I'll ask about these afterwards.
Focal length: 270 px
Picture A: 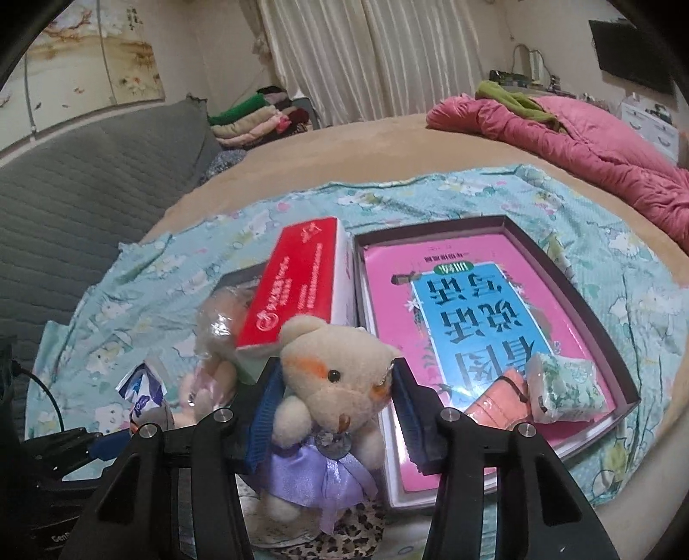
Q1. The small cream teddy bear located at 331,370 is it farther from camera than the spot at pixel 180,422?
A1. no

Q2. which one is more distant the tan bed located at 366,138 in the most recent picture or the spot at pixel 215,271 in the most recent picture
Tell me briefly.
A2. The tan bed located at 366,138 in the most recent picture is further.

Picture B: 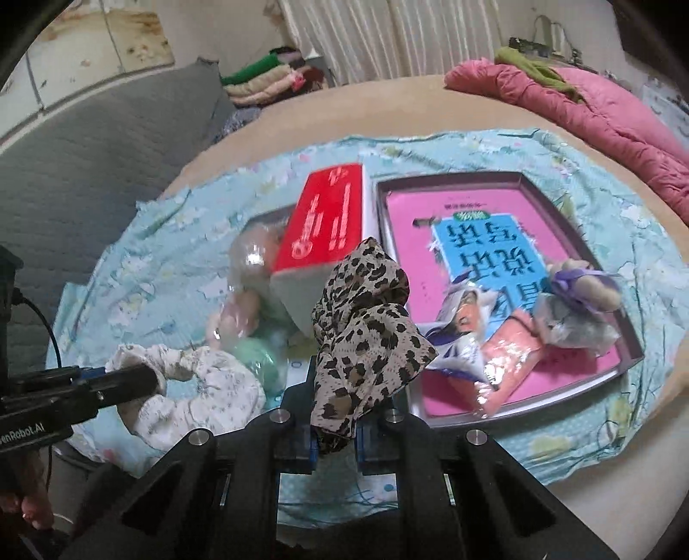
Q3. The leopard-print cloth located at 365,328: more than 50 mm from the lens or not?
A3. yes

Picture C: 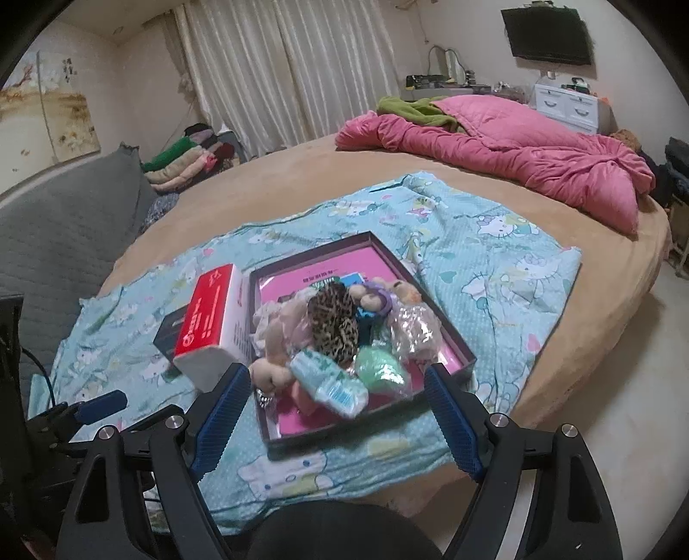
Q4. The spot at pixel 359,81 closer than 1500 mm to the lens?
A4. no

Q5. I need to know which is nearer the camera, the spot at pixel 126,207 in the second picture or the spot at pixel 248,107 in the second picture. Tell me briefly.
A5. The spot at pixel 126,207 in the second picture is the nearer one.

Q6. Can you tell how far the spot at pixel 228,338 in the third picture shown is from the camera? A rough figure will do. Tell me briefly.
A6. Roughly 281 mm.

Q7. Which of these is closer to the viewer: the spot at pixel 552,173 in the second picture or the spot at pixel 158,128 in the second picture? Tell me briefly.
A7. I'd say the spot at pixel 552,173 in the second picture.

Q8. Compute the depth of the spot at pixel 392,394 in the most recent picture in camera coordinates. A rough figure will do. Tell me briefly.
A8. That's 230 mm.

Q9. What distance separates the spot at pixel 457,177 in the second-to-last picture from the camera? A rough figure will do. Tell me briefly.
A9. Estimated at 316 mm.

